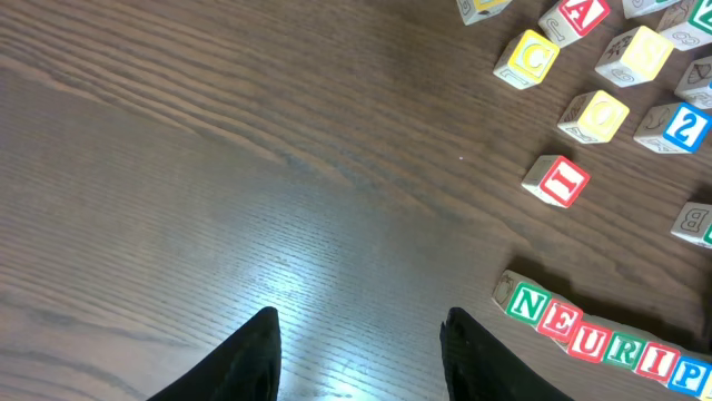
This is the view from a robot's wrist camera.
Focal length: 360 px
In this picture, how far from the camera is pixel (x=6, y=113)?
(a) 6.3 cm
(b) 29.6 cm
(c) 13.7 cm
(b) 29.6 cm
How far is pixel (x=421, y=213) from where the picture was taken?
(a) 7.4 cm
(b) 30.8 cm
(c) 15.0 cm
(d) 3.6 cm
(b) 30.8 cm
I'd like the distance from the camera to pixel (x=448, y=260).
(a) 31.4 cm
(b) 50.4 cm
(a) 31.4 cm
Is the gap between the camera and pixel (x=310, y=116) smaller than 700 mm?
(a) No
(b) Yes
(b) Yes
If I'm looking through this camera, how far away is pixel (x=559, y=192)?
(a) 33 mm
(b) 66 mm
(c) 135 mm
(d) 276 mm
(d) 276 mm
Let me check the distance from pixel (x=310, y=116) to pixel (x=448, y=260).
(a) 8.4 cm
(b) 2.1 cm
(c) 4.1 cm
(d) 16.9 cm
(d) 16.9 cm
